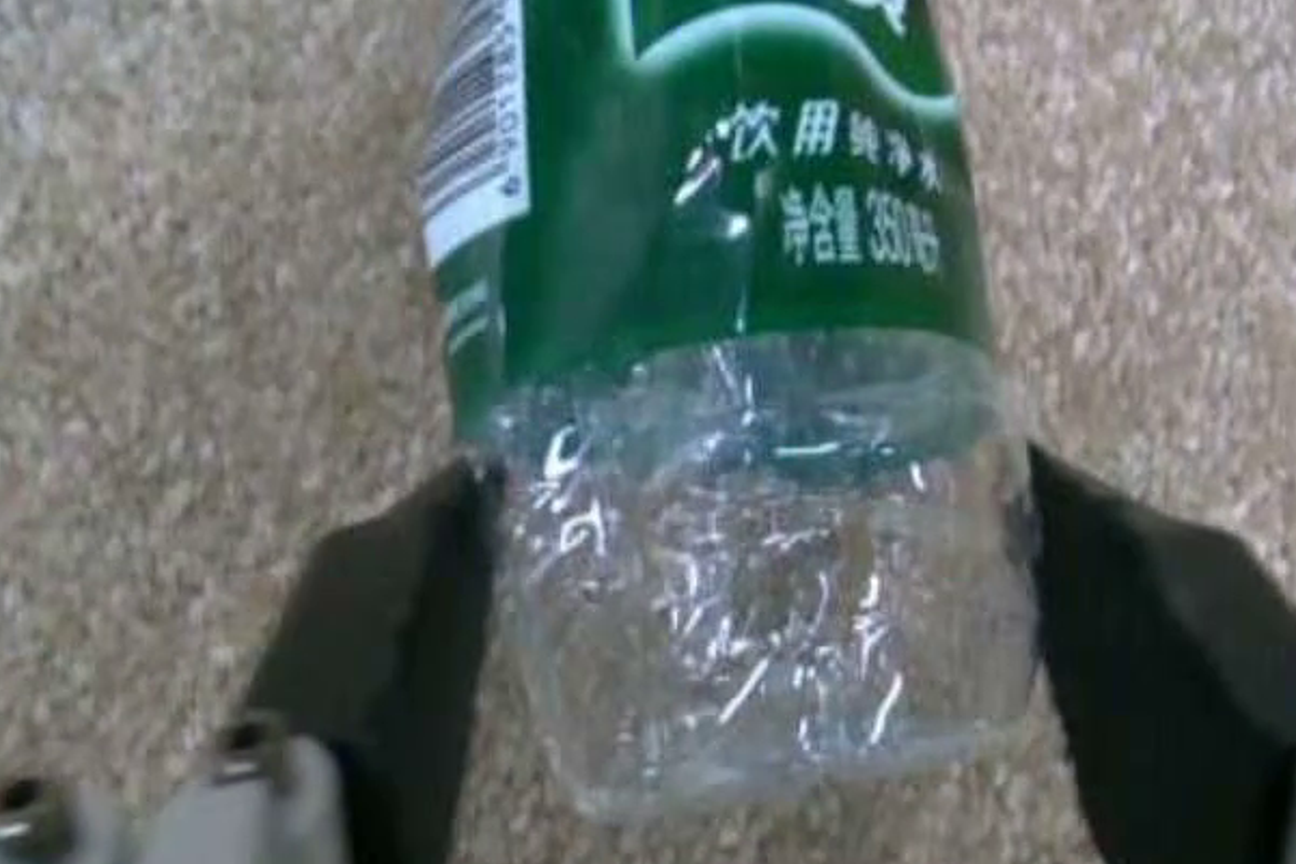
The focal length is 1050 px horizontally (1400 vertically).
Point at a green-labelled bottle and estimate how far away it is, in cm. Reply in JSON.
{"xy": [704, 238], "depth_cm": 10.6}
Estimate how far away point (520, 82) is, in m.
0.114
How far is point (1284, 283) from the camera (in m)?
0.197
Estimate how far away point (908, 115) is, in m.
0.112
